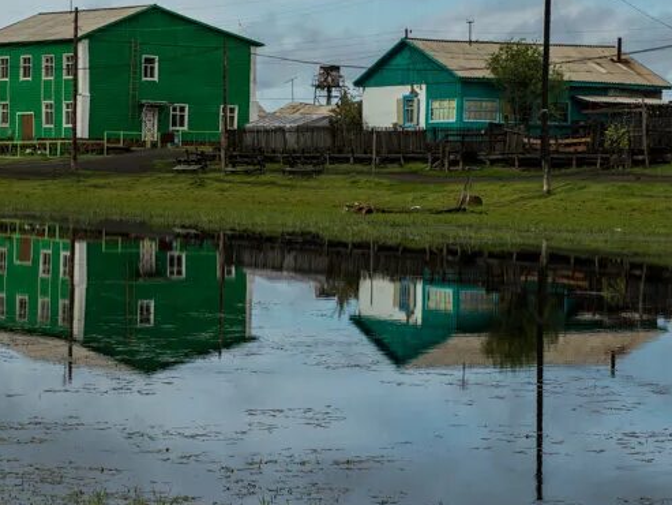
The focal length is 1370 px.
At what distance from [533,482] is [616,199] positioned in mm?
35849

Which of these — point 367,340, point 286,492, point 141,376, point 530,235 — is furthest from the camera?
point 530,235

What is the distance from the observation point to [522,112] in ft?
238

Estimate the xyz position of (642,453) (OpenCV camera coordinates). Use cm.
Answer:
(284, 187, 1307)

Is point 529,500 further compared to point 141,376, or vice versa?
point 141,376

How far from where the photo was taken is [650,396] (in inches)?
635

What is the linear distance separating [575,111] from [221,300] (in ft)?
173

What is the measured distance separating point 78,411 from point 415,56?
6338cm

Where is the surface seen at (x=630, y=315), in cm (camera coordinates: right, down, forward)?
(482, 103, 2297)

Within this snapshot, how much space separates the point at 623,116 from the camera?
67799mm

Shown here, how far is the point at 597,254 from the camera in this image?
3428 cm

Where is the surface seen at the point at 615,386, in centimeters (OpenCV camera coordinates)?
(333, 160, 1675)

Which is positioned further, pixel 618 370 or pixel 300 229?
pixel 300 229

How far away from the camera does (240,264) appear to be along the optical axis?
31.2m

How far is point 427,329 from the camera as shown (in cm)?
2134

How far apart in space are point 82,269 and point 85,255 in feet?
11.0

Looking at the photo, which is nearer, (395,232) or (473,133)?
(395,232)

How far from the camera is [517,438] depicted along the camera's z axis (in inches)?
534

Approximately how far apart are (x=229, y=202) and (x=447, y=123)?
2355 centimetres

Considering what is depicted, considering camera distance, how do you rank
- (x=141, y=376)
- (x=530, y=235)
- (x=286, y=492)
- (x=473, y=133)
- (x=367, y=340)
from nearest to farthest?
(x=286, y=492)
(x=141, y=376)
(x=367, y=340)
(x=530, y=235)
(x=473, y=133)

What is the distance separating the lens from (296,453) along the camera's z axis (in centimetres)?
1257

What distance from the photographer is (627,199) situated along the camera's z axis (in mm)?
46384

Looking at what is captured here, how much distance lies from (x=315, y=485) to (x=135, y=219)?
119 ft
